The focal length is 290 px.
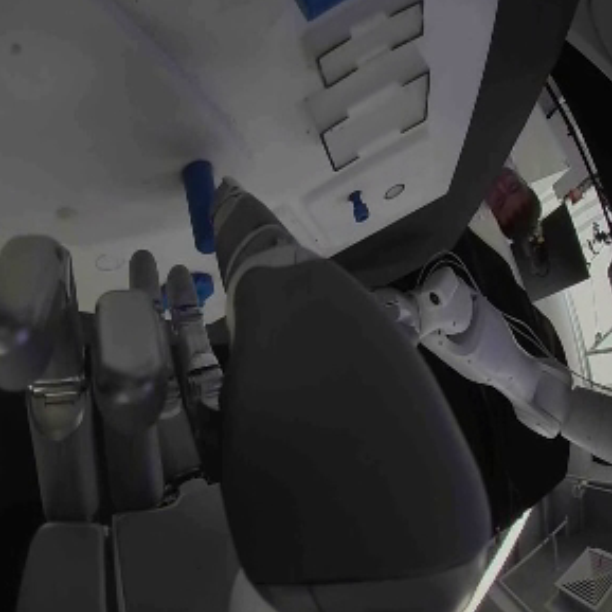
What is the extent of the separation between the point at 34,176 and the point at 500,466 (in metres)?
1.59

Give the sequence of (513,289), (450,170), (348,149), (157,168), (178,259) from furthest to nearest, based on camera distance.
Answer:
(513,289)
(450,170)
(178,259)
(348,149)
(157,168)

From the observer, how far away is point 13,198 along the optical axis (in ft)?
0.26

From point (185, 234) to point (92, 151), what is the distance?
106mm

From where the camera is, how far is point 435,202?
35.9 cm

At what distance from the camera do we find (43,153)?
7.6 centimetres

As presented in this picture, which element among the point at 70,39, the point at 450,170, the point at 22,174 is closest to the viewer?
the point at 70,39

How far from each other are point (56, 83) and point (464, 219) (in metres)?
0.59

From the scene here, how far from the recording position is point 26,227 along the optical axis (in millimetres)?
97

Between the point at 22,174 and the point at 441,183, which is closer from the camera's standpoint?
the point at 22,174

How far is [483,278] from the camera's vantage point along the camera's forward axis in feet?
3.98

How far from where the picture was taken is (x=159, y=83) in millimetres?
86

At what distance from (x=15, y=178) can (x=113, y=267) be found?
0.11 meters

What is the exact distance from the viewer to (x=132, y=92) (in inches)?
3.24

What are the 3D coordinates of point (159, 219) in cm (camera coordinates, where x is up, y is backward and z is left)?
(4.2, -15.2, 8.6)

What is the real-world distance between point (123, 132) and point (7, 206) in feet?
0.22

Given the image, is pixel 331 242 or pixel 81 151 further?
pixel 331 242

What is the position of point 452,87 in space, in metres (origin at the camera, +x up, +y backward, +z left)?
(0.123, -0.172, -0.109)

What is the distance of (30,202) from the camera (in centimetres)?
8.8

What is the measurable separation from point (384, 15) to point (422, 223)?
34.6 cm

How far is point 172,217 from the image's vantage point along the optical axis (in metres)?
0.16

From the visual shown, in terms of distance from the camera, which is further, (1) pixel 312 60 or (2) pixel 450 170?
(2) pixel 450 170

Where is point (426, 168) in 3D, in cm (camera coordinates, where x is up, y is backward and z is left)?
(10.7, -26.0, -12.1)
